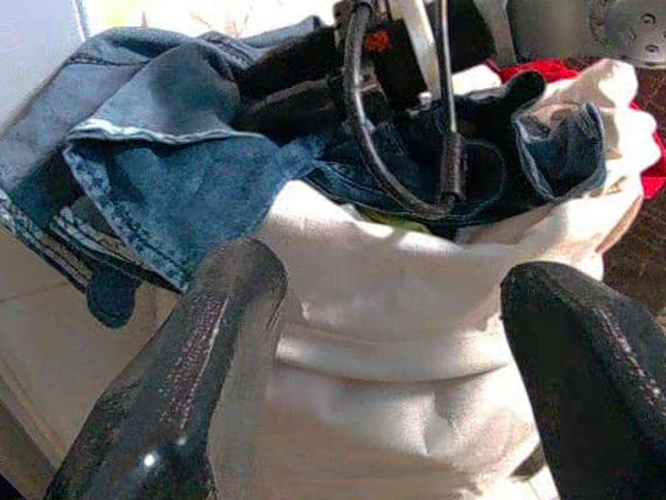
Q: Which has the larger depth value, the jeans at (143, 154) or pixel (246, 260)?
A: The more distant is the jeans at (143, 154).
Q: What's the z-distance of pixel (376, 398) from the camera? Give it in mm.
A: Roughly 310 mm.
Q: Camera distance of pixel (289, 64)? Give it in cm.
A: That's 28.1 cm.
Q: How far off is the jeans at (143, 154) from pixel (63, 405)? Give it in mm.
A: 381 mm
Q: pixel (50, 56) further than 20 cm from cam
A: Yes
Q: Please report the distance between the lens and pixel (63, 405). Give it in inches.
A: 21.4 in or so.
